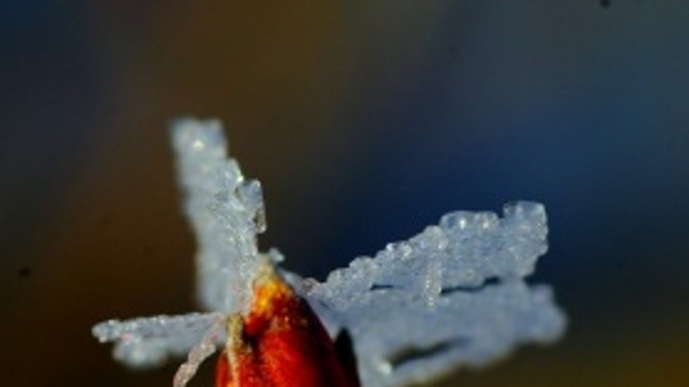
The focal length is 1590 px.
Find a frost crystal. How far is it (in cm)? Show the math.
Pixel: (363, 298)
Edge pixels: (100, 323), (561, 313)
Size in the image = sqrt((561 - 100)^2 + (323 - 313)^2) = 461 px
Real size: about 1.4 cm
Distance = focal length * real size / size in the image = 1590 * 1.4 / 461 = 4.8 cm
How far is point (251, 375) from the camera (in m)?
0.043
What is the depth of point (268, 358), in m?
0.043
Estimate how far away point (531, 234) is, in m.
0.046
